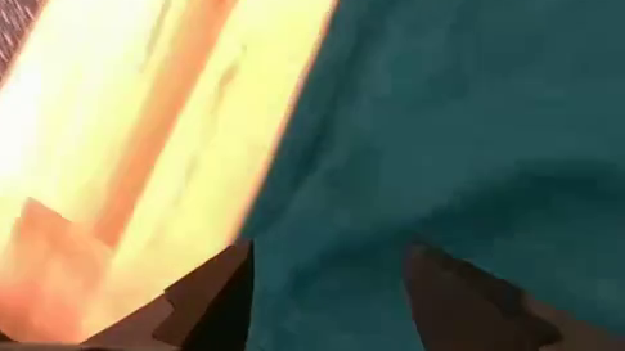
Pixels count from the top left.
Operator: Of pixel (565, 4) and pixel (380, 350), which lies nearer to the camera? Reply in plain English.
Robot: Between pixel (565, 4) and pixel (380, 350), the lens is nearest to pixel (565, 4).
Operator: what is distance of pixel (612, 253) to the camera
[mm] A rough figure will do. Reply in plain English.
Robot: Pixel (612, 253) has a depth from the camera of 154 millimeters.
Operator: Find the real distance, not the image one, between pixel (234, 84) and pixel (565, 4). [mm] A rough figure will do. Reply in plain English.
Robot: distance from pixel (234, 84) to pixel (565, 4) is roughly 118 millimeters
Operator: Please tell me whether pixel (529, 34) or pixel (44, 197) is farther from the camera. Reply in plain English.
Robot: Of pixel (529, 34) and pixel (44, 197), the one sitting further away is pixel (44, 197).
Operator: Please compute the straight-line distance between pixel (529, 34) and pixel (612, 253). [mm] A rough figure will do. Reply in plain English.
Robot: The estimated distance from pixel (612, 253) to pixel (529, 34) is 84 millimeters.
